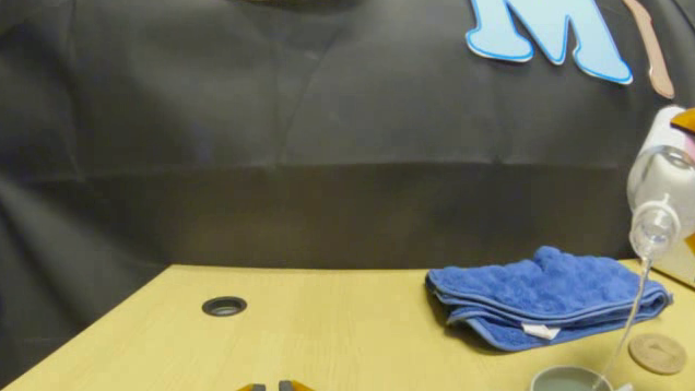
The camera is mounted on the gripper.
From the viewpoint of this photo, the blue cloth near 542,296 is 15.0 inches away.
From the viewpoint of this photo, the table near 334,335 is 14.2 inches away.
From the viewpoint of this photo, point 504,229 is 21.5 inches away.
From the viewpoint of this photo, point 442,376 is 11.2 inches away.
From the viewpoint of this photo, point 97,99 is 17.6 inches away.
